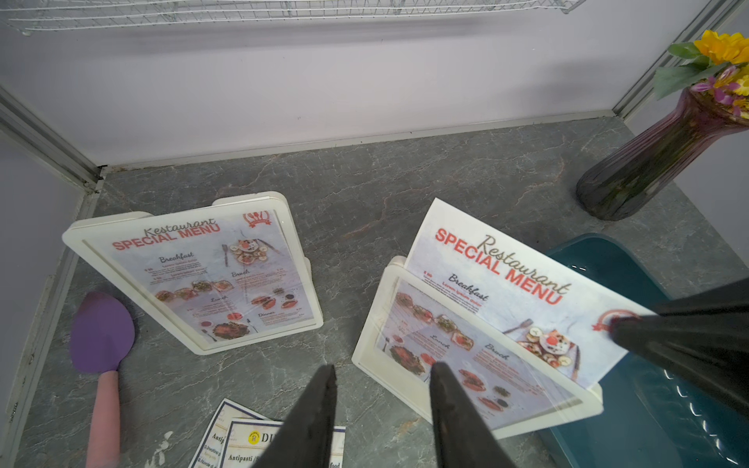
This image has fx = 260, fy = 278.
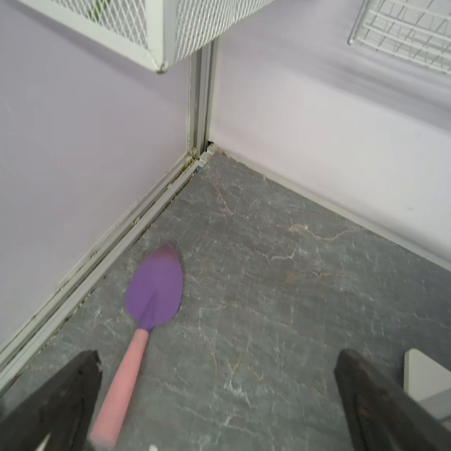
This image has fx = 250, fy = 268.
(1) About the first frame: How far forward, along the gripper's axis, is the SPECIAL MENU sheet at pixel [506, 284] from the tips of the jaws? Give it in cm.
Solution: 7.0 centimeters.
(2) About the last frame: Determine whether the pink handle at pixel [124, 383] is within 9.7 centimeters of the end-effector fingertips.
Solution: no
